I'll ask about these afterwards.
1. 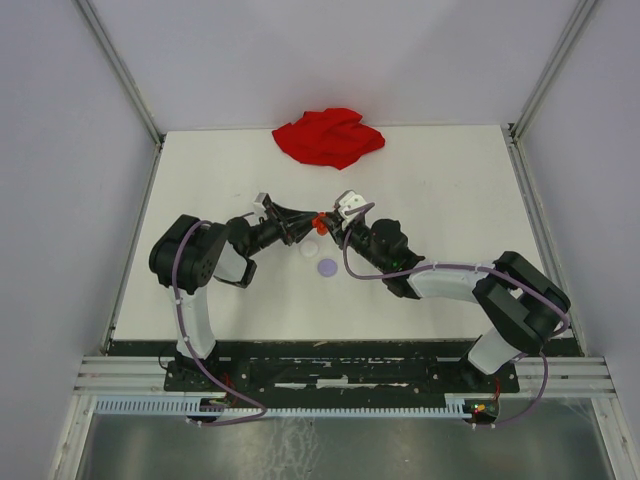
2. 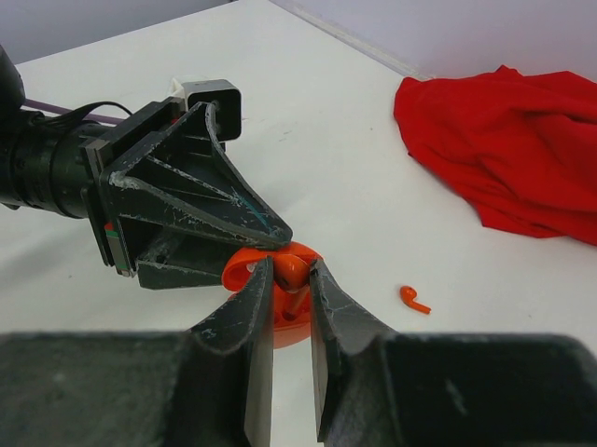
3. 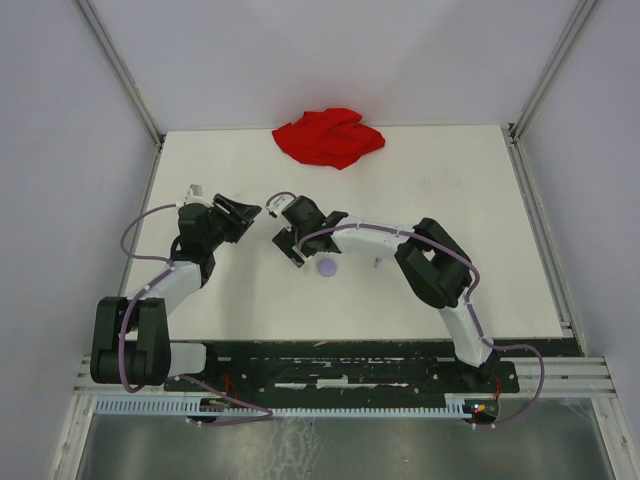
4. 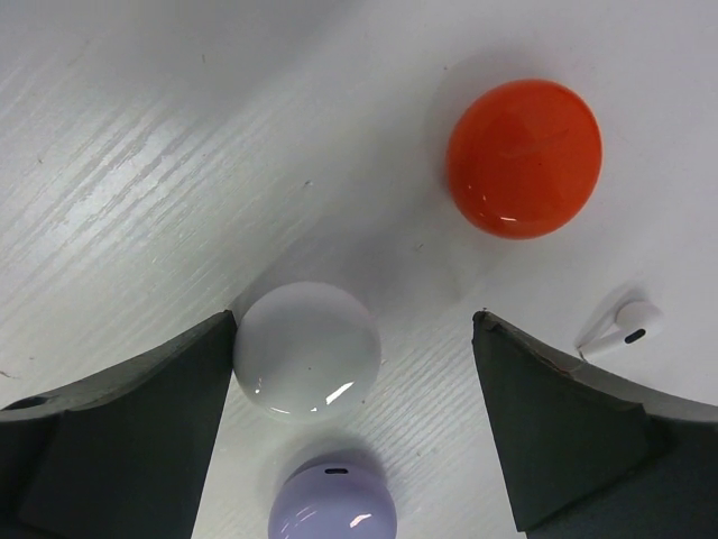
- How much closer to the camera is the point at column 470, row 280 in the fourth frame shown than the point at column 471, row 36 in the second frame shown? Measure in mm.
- 304mm
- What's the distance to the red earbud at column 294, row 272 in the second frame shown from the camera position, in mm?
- 150mm
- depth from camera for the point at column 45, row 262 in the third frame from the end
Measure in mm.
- 315mm
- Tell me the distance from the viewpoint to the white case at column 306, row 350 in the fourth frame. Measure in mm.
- 144mm
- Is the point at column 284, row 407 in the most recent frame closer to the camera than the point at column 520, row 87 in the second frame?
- Yes
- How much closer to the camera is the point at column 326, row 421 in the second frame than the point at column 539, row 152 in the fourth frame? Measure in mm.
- 58mm
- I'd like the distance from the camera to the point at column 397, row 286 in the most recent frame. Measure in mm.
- 156mm
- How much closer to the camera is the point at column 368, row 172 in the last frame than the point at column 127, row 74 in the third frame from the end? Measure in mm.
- 348mm
